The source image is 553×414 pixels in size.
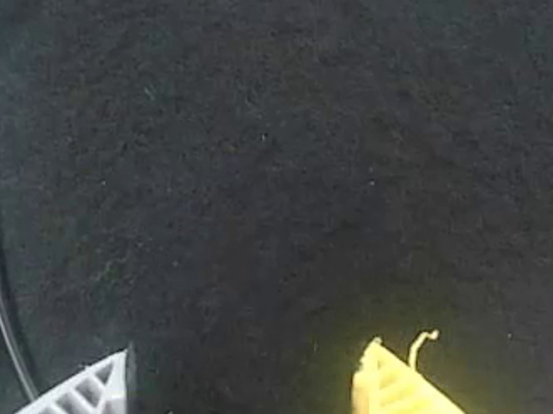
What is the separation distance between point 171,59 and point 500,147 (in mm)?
102

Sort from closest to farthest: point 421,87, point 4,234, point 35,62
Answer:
1. point 4,234
2. point 35,62
3. point 421,87

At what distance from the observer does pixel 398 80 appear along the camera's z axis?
0.236m

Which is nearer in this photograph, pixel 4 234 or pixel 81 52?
pixel 4 234

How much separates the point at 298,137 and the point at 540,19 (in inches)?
4.23

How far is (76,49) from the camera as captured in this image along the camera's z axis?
0.677 feet

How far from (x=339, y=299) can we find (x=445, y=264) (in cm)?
3.4

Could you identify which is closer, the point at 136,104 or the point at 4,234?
the point at 4,234

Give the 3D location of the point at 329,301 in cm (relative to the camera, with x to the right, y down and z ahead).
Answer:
(1.3, 2.4, 19.4)

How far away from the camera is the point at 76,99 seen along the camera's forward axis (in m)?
0.199

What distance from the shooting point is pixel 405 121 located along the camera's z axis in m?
0.230

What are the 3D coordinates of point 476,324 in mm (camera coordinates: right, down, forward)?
(52, 31, 204)

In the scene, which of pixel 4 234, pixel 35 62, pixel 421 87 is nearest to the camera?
pixel 4 234

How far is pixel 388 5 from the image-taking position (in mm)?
251

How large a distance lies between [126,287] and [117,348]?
0.049ft

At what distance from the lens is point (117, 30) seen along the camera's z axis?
0.214 metres

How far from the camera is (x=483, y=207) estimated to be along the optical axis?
223 millimetres

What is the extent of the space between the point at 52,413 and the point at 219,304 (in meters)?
0.079

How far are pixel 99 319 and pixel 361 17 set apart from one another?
0.130m

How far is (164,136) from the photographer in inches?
7.95

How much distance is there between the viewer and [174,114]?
20.6cm

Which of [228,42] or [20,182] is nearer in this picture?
[20,182]

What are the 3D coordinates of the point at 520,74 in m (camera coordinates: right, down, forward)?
(0.077, -0.042, 0.253)
